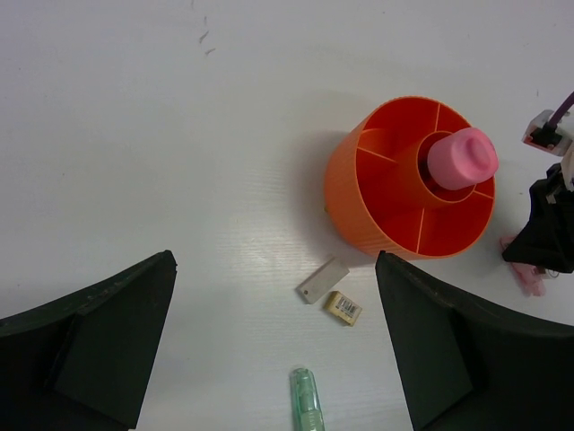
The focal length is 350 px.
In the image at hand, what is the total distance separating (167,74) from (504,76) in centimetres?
45.4

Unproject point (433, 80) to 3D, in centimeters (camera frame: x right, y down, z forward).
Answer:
(18.7, -17.7, 45.5)

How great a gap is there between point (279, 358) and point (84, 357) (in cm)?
27.6

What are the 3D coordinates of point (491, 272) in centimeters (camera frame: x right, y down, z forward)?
(24.6, 6.9, 42.6)

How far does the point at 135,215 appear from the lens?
324 millimetres

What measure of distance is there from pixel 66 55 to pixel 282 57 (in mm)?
216

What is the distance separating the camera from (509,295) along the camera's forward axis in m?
0.43

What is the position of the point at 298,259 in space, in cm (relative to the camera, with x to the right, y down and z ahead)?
(0.8, 4.5, 36.0)

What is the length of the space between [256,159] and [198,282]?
0.448 feet

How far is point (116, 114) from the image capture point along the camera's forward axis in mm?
334

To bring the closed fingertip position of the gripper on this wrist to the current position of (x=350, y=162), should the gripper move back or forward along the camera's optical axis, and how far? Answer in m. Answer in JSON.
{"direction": "forward", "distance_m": 0.145}

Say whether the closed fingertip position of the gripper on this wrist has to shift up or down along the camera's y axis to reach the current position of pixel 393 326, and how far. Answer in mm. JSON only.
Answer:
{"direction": "down", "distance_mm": 22}

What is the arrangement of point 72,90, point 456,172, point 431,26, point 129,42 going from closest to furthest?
point 456,172 → point 72,90 → point 129,42 → point 431,26

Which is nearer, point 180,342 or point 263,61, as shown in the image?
point 180,342

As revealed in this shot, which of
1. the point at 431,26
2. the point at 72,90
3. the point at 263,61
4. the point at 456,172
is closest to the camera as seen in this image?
the point at 456,172

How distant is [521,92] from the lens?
498mm

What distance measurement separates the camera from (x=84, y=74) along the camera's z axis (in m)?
0.33

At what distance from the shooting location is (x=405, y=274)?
115mm

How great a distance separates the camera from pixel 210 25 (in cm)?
37.8

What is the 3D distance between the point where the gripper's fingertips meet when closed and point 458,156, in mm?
177

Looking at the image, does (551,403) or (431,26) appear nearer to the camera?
(551,403)

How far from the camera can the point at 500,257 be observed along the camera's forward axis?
435 millimetres

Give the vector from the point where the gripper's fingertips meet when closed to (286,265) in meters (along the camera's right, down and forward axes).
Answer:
(0.003, 0.032, 0.207)

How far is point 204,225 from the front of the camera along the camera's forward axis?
340 mm

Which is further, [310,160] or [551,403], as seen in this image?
[310,160]

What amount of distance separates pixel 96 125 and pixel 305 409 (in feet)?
1.08

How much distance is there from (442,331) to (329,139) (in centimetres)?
32.9
